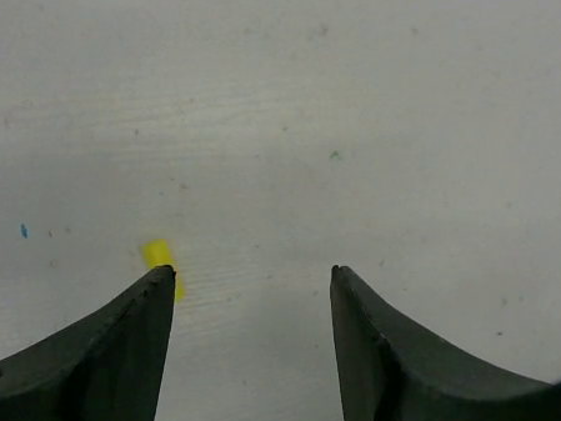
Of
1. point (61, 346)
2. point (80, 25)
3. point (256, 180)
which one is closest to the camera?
point (61, 346)

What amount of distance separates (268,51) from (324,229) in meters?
0.100

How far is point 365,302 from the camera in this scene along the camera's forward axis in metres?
0.112

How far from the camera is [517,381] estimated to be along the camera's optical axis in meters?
0.070

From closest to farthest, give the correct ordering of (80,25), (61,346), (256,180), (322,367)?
(61,346)
(80,25)
(256,180)
(322,367)

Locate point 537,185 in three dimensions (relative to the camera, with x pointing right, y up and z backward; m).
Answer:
(0.173, 0.017, -0.323)

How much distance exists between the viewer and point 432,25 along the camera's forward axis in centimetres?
28.2

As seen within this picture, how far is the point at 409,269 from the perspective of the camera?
29.3 centimetres

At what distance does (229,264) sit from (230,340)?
40 mm

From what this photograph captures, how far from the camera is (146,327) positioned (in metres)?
0.115

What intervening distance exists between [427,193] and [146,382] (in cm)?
22.0

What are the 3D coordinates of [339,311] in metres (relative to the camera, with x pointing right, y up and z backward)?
(0.016, -0.027, -0.131)

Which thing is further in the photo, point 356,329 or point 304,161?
point 304,161

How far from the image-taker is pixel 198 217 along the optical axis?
24.5 cm

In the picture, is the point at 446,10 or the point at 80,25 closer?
the point at 80,25

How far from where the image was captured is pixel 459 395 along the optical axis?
0.059m

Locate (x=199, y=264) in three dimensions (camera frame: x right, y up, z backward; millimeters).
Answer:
(-41, -27, -248)

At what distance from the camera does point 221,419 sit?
260 millimetres

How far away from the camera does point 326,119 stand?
10.41 inches

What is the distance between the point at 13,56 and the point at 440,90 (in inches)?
8.93

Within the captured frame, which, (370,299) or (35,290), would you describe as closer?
(370,299)

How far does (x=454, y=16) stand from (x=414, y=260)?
0.489 ft

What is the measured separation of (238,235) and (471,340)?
0.570ft
